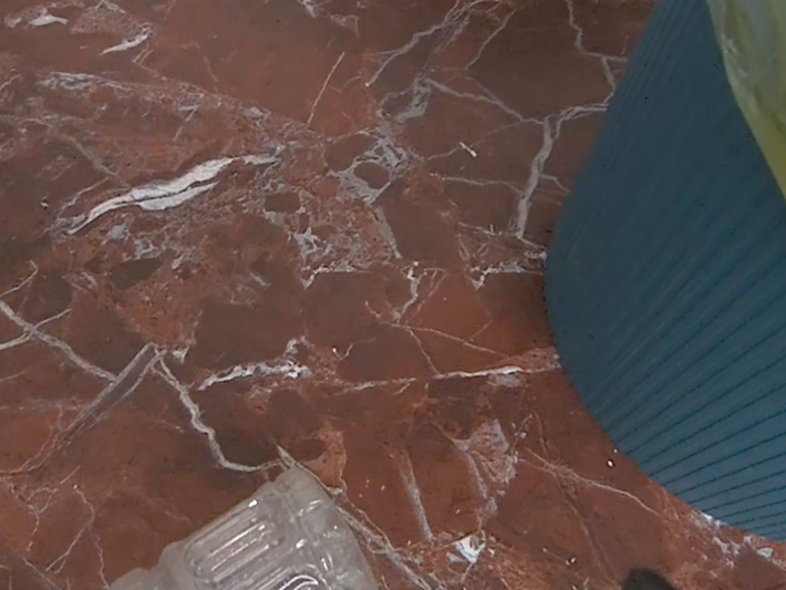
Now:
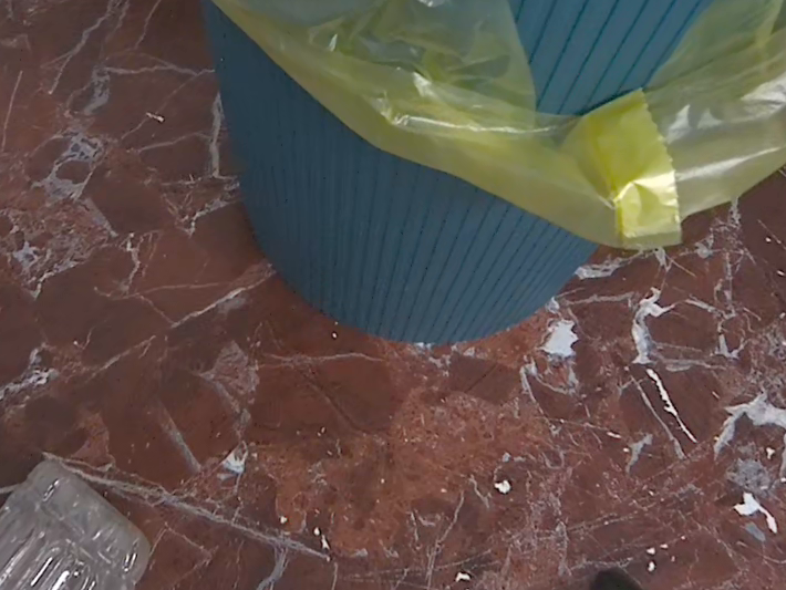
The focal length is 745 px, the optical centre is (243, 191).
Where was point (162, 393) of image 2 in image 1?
[409, 441]
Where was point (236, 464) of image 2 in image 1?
[470, 552]
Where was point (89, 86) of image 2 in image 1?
[407, 93]
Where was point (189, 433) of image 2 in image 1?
[428, 496]
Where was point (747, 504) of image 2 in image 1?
out of view
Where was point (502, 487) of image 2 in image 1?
out of view
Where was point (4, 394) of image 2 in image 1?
[255, 371]
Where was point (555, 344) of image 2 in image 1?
out of view
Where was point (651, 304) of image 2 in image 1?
out of view
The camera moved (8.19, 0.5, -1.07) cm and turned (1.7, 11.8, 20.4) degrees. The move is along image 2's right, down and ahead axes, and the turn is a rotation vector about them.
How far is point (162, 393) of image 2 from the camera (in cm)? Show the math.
Same point in image 1: (409, 441)
Lens distortion: small, but non-square pixels can throw off triangulation
Estimated depth ≈ 36.9 cm
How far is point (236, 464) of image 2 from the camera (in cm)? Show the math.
Same point in image 1: (470, 552)
Lens distortion: small, but non-square pixels can throw off triangulation
Estimated depth ≈ 34.9 cm
